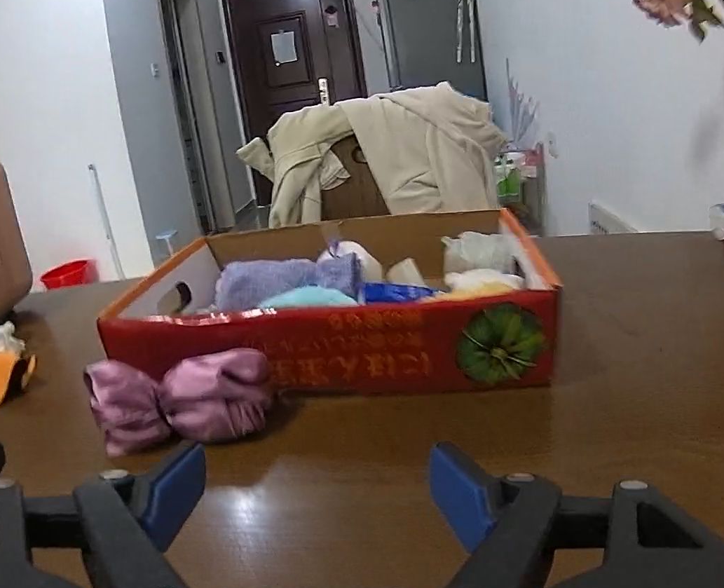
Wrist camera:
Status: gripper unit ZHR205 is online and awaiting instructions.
Q1. Please report the distance between the lens and the red bucket at [64, 273]. Answer in meters.
A1. about 2.73m

Q2. Is point [219, 149] farther from the camera than the dark brown wooden table at [668, 419], or is it the other way around?
A2. point [219, 149]

Q3. If I'm looking through this camera, how far away is the chair at [353, 188]? Answer in meters.
A3. about 1.16m

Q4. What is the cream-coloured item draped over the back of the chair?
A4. It appears to be a cream-coloured garment, such as a jacket or coat.

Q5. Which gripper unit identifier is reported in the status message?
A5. ZHR205

Q6. What depth does the camera see the point at [425, 19] at? Answer in meters.
A6. about 2.71m

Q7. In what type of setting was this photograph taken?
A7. An indoor room of a home

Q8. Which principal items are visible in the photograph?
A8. Cardboard box, bundled fabric, chair, garment, door, gripper jaws

